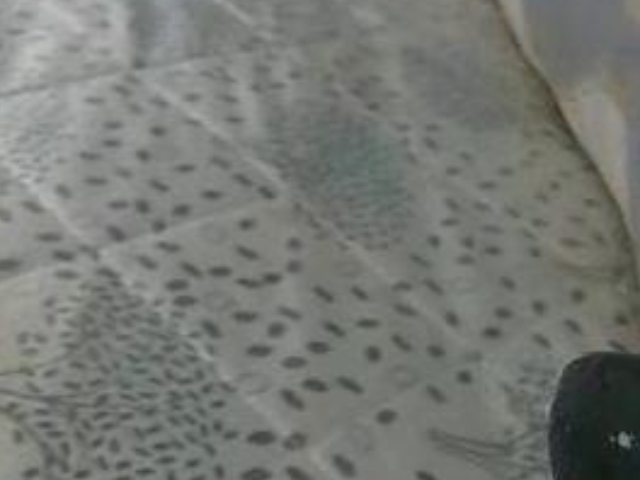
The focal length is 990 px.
The spot at column 139, row 202 closer than 800 millimeters to the lens?
Answer:
yes
How far apart, point to point, are the spot at column 510, row 161 and the spot at column 42, row 173?
Answer:
230 millimeters
delta depth the spot at column 510, row 161 vs the spot at column 42, row 173?
Answer:
131 millimeters
hey which is further back, the spot at column 447, row 430 or the spot at column 517, row 301
Answer:
the spot at column 517, row 301
Find the depth of the spot at column 592, row 243.
Answer:
444 millimeters
Work out how far the spot at column 454, row 144 is from the camera's viewpoint.
Answer:
479 millimeters
